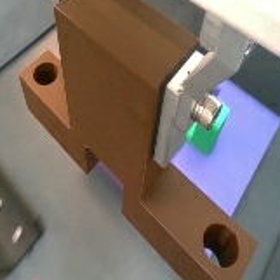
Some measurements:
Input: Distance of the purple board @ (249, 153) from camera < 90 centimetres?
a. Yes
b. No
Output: a
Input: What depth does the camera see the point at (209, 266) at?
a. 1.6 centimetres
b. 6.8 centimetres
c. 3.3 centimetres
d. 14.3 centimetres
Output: d
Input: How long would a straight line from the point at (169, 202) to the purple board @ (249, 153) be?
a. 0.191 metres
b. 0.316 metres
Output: b
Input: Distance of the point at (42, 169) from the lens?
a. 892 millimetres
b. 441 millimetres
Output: b
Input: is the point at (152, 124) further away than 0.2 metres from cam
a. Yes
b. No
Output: b
